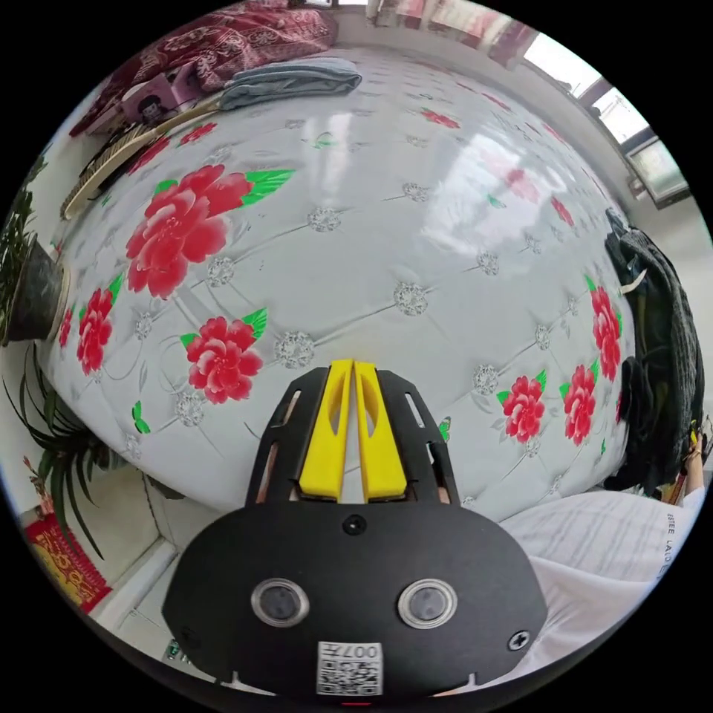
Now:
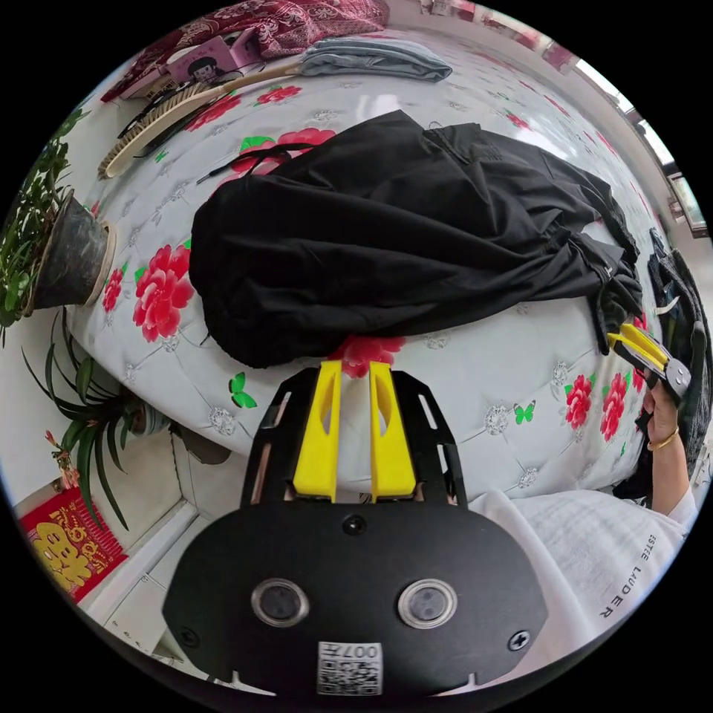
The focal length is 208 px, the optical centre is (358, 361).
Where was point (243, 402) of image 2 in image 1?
[142, 428]
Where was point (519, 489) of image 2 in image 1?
hidden
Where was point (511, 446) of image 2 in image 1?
hidden
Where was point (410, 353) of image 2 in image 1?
[267, 376]
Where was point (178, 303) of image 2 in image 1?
[102, 340]
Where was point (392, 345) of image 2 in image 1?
[249, 369]
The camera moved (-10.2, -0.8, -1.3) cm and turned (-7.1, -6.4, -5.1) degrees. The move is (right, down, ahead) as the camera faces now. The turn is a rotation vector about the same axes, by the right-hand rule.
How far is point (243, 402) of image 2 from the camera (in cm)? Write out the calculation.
Match in image 1: (142, 428)
Lens distortion: too large to triangulate
Depth by eye ≈ 18.1 cm
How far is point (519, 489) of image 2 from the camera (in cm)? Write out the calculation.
Match in image 1: hidden, so can't triangulate
Depth by eye ≈ 18.7 cm
